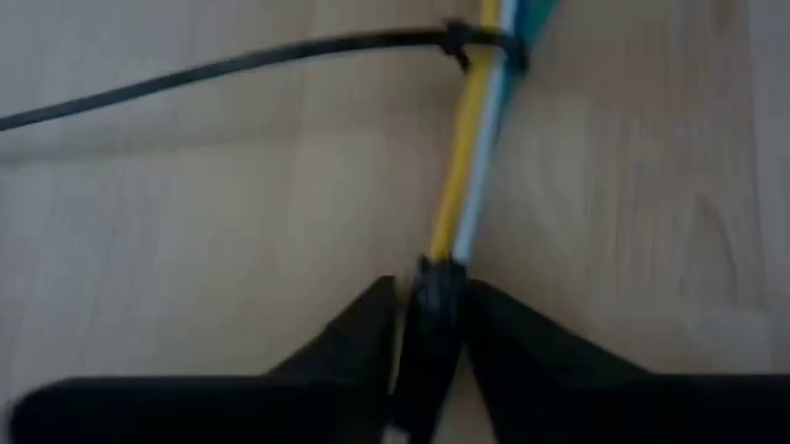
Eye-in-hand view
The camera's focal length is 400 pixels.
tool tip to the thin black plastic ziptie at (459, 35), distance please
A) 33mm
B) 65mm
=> B
